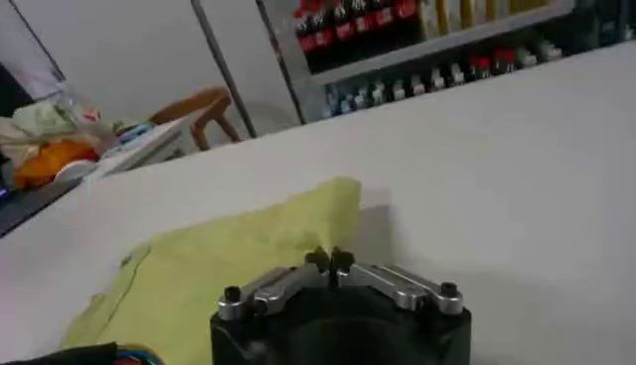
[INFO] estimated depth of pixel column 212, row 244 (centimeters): 34
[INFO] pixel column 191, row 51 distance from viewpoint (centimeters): 195
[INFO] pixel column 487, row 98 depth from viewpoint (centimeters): 43
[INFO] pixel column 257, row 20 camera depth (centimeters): 175
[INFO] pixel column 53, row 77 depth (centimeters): 227
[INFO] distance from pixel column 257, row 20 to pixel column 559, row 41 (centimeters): 138
